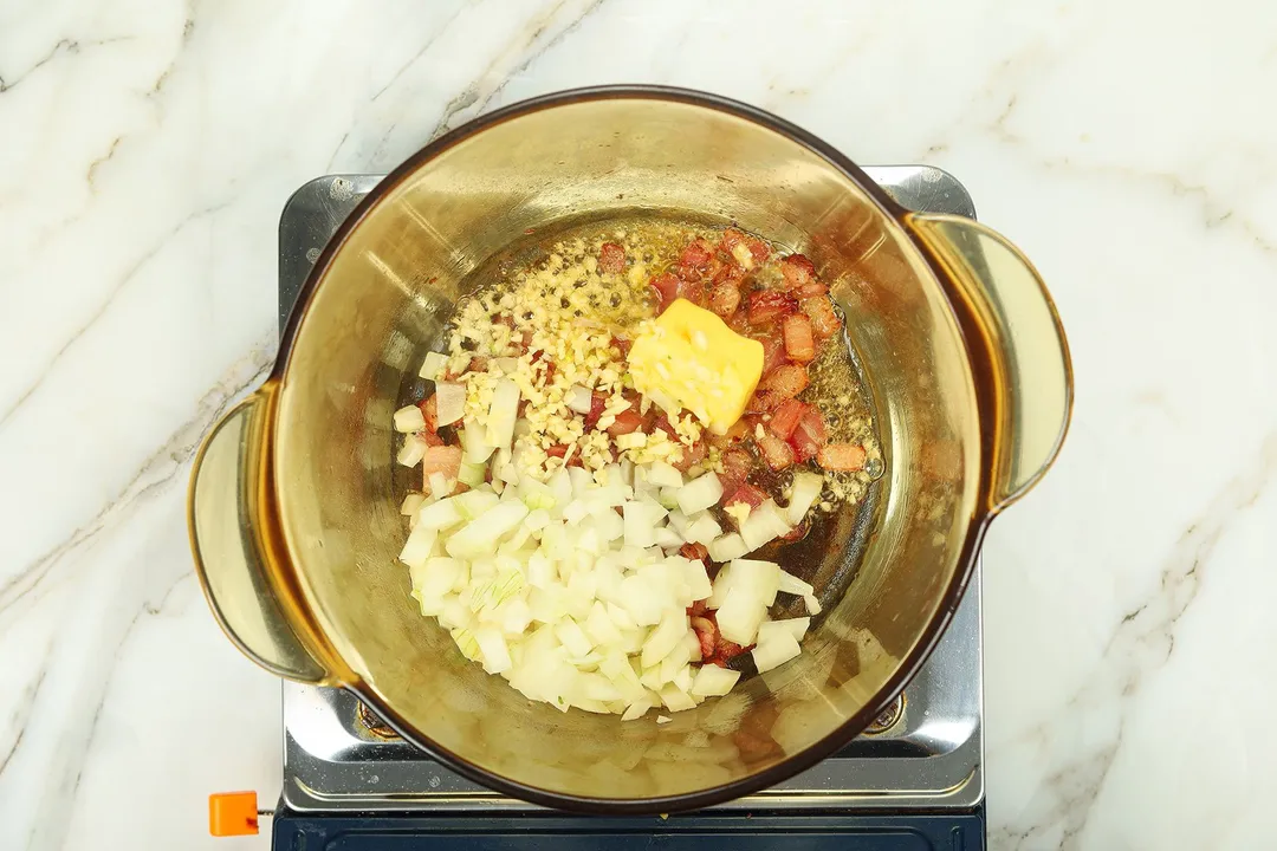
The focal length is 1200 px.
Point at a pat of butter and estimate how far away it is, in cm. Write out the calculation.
Location: (697, 365)
Opposite edges: (640, 333), (750, 396)
Span in pixels = √((750 - 640)² + (396 - 333)²) = 127 px
True span ≈ 4.9 cm
Depth = focal length · true span / span in pixels = 1200 · 4.9 / 127 = 46.3 cm
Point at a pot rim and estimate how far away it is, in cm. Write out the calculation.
Location: (907, 661)
Opposite edges: (544, 95), (738, 793)
Span in pixels = √((738 - 544)² + (793 - 95)²) = 724 px
True span ≈ 23.8 cm
Depth = focal length · true span / span in pixels = 1200 · 23.8 / 724 = 39.4 cm
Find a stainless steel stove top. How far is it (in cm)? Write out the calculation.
Location: (847, 779)
Opposite edges: (285, 687), (979, 722)
Span in pixels = √((979 - 285)² + (722 - 687)²) = 695 px
True span ≈ 27.2 cm
Depth = focal length · true span / span in pixels = 1200 · 27.2 / 695 = 47.0 cm
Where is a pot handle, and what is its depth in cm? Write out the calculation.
Location: (242, 544)
Opposite edges: (222, 418), (271, 671)
Span in pixels = √((271 - 222)² + (671 - 418)²) = 258 px
True span ≈ 8.5 cm
Depth = focal length · true span / span in pixels = 1200 · 8.5 / 258 = 39.5 cm
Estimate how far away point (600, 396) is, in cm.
48.7
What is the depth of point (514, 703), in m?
0.459
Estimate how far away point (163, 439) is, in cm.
52.4
